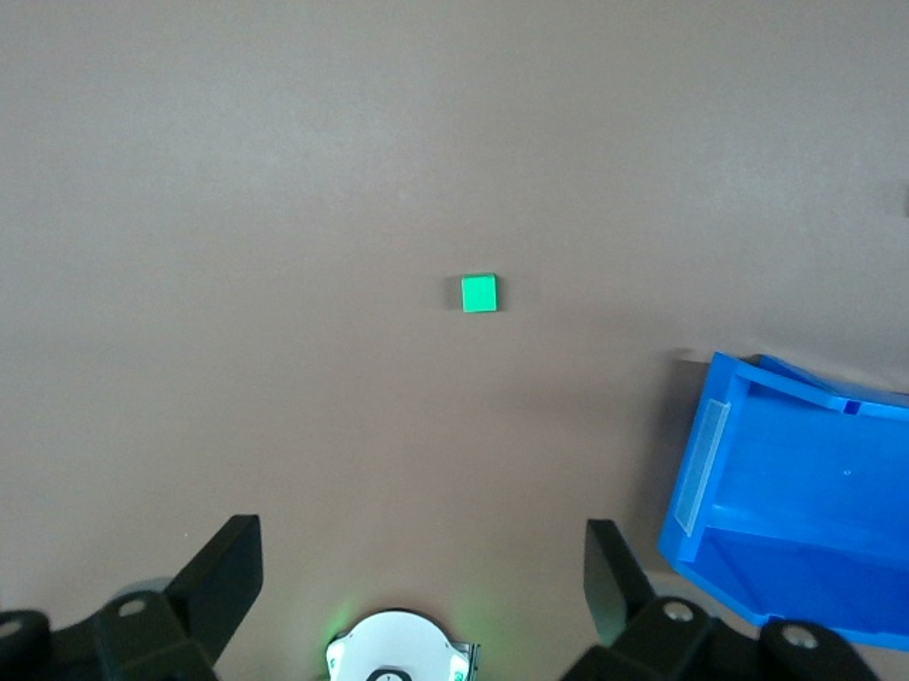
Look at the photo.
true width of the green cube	4 centimeters
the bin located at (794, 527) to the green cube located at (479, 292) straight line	47 centimeters
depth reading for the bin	65 centimeters
